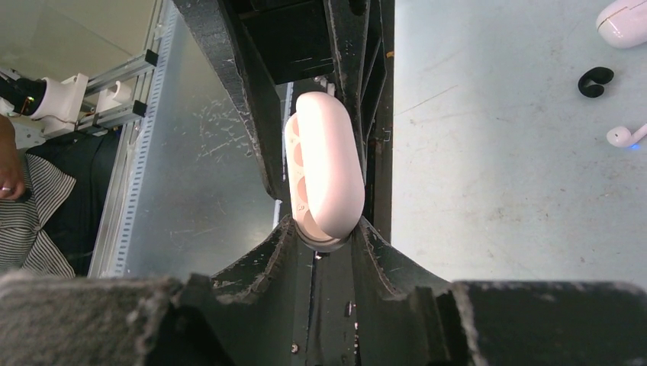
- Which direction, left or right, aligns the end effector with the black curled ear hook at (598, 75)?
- Right
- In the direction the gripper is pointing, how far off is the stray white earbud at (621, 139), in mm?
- 118 mm
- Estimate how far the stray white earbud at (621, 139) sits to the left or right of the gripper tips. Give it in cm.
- 24.5 cm right
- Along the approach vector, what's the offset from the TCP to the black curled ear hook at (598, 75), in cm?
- 17.6 cm
